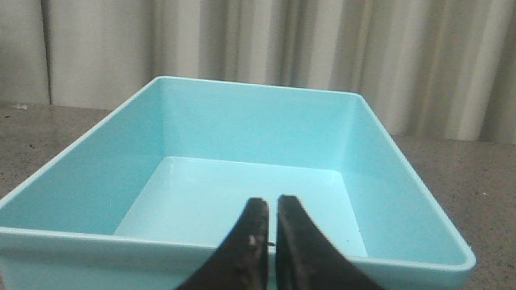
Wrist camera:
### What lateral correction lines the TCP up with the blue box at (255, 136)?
1.4 centimetres left

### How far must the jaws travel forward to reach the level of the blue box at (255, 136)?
37.1 centimetres

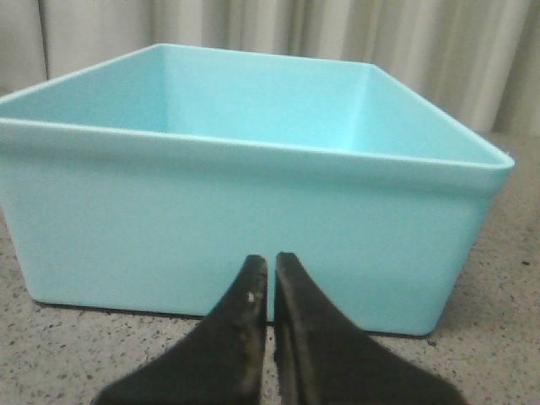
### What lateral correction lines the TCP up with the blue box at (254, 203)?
0.6 centimetres left

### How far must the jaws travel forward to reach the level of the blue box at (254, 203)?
7.7 centimetres

